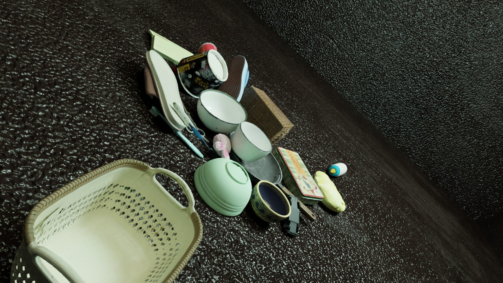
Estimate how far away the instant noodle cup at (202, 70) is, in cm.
112.3
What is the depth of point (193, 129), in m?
0.917
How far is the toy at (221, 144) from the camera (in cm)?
96.9
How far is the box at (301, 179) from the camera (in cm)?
118.1
